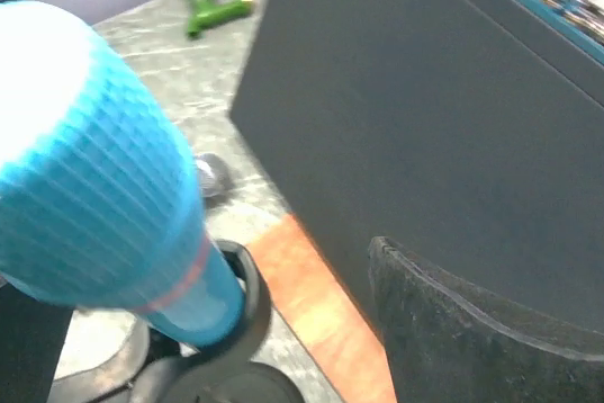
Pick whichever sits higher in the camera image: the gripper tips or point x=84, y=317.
The gripper tips are higher in the camera image.
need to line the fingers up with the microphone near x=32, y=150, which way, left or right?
Going by the photo, left.
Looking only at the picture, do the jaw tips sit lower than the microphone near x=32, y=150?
Yes.
